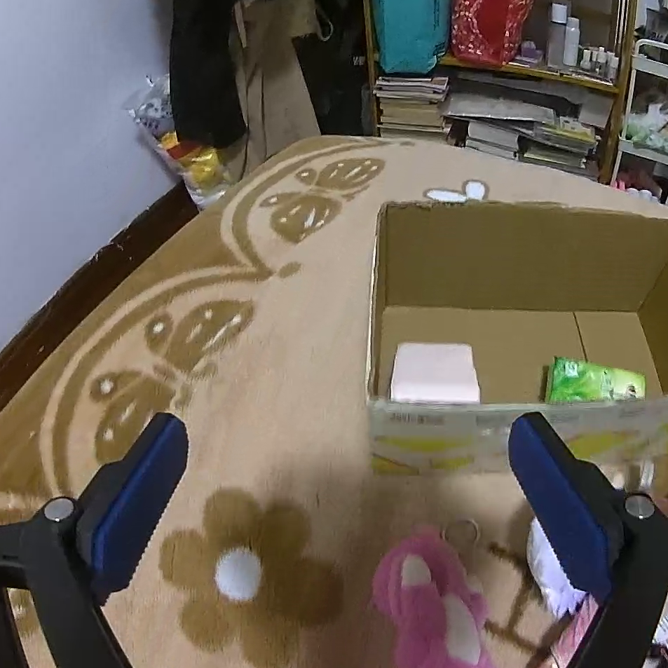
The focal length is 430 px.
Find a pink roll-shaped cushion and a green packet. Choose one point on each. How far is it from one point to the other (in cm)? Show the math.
Pink roll-shaped cushion: pixel (436, 374), depth ≈ 24.4 cm
Green packet: pixel (597, 381), depth ≈ 26.2 cm
Gap in the image plane ≈ 12.3 cm
Depth gap = 26.2 - 24.4 = 1.8 cm
Distance = √(gap in the image plane² + depth gap²) = √(12.3² + 1.8²) = 12.4 cm
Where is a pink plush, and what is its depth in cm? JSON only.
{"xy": [439, 619], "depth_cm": 16.5}
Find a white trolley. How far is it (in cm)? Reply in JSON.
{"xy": [660, 115], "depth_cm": 84.3}
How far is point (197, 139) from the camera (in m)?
1.058
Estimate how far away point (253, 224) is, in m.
0.488
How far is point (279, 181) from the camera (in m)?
0.556
